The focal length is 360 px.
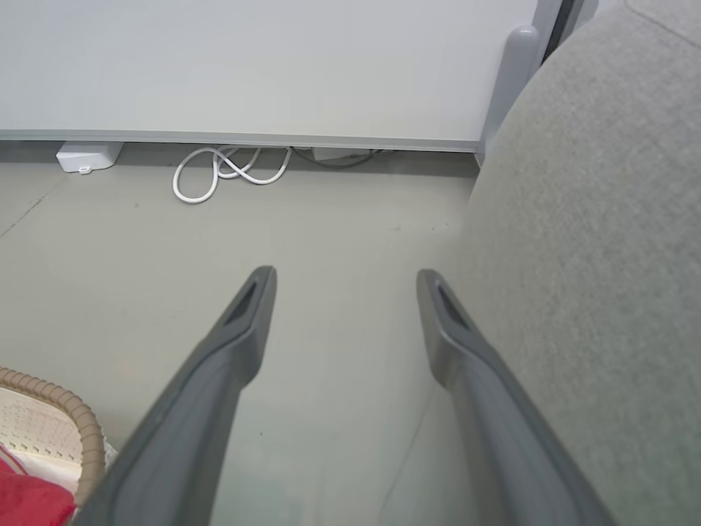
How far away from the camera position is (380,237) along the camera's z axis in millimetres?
532

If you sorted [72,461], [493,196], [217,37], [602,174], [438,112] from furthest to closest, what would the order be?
[438,112] > [217,37] > [72,461] > [493,196] > [602,174]

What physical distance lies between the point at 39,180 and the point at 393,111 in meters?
0.646

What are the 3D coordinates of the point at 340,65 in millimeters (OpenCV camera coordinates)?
(-15, -275, 491)

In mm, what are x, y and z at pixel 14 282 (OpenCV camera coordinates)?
(-461, 27, 469)

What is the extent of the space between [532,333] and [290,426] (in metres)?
0.272

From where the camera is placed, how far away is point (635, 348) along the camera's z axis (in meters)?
0.104

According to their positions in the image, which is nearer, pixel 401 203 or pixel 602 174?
pixel 602 174

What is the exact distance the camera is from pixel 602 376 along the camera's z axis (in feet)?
0.374

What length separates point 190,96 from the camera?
1.760ft

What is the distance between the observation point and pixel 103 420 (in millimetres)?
350

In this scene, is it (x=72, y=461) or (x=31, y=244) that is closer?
(x=72, y=461)

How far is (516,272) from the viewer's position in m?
0.187

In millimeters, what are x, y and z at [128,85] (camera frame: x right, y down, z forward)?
(-339, -272, 529)

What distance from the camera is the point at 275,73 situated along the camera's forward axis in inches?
19.84

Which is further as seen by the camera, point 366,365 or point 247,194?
point 247,194

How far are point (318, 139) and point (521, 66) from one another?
1.009 feet

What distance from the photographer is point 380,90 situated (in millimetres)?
514

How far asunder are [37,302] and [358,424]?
437 millimetres

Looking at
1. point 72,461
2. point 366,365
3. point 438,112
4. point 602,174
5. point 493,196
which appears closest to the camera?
point 602,174

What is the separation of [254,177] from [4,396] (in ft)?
1.555

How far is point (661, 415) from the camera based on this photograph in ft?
0.302

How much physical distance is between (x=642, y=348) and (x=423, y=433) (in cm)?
28.7
